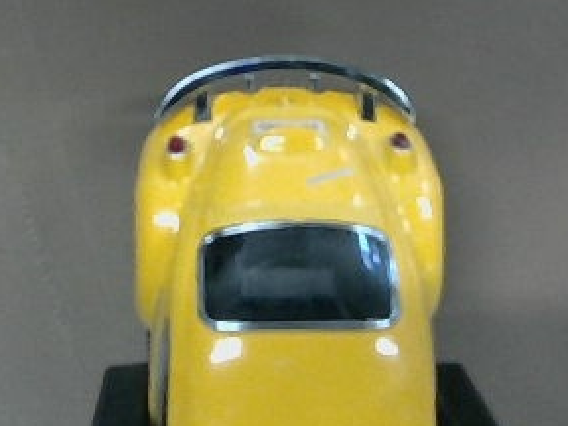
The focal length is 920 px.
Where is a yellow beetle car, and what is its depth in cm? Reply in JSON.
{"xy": [292, 202], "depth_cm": 12.7}
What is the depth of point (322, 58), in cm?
15.9
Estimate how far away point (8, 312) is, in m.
0.165
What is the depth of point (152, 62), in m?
0.159
